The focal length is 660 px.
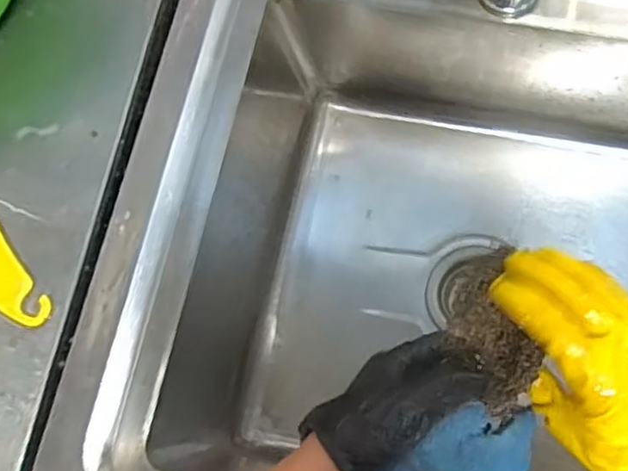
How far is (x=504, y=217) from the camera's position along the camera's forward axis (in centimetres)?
72.7

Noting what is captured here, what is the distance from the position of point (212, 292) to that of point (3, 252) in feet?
0.53

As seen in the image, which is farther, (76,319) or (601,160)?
(601,160)

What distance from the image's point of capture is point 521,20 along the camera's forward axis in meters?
0.56

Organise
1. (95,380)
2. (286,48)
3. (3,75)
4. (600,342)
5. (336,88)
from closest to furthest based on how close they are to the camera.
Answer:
(600,342) → (95,380) → (3,75) → (286,48) → (336,88)

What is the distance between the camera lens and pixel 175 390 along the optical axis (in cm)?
57.1

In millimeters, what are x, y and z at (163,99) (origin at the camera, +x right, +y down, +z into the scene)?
(-123, -115, 591)

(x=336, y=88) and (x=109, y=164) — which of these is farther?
(x=336, y=88)

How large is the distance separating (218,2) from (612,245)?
1.554ft

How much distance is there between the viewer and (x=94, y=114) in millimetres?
585

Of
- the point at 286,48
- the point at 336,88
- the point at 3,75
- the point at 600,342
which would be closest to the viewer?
the point at 600,342

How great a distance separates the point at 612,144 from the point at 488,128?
14.9cm

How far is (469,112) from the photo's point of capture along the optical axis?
2.535 feet

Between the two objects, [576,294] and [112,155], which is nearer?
[576,294]

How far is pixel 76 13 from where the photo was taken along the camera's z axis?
2.012 ft

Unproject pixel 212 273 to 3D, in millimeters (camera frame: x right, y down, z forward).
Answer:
(-84, 33, 602)

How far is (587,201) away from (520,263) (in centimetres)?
37.8

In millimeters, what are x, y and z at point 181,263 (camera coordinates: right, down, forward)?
(-102, 22, 561)

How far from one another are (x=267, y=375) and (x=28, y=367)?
254 millimetres

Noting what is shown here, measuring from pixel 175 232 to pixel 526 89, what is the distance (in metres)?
0.37

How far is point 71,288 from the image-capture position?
557mm

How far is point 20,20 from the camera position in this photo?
62.0 cm

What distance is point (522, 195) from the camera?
2.387 feet
